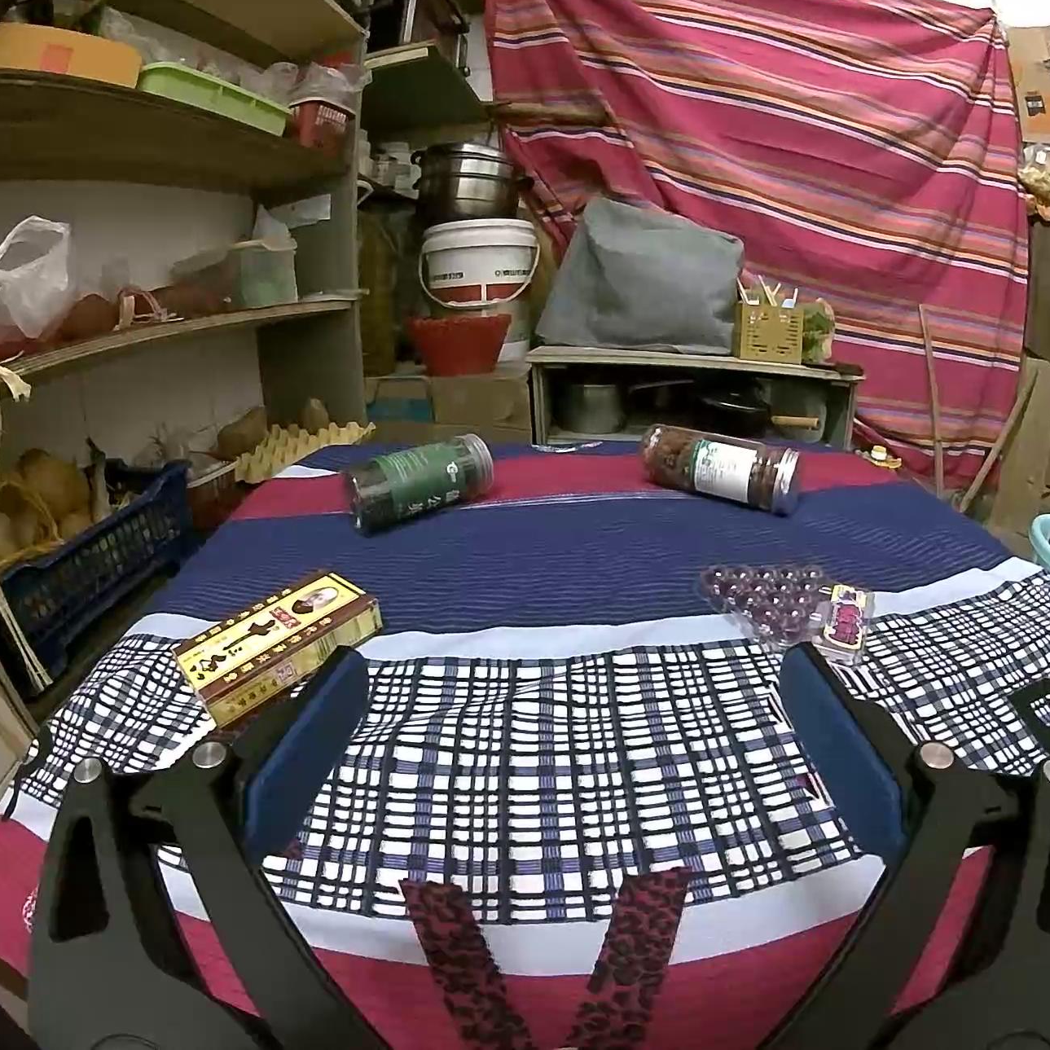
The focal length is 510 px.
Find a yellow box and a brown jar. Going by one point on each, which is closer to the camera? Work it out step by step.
Yellow box: at (767, 331), depth ≈ 102.7 cm
Brown jar: at (740, 471), depth ≈ 41.6 cm
Compare the depths: 41.6 < 102.7
Closer: brown jar
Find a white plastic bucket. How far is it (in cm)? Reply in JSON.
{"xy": [478, 265], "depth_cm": 111.1}
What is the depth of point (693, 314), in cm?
105.8
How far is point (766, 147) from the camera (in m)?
1.096
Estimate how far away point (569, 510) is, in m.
0.430
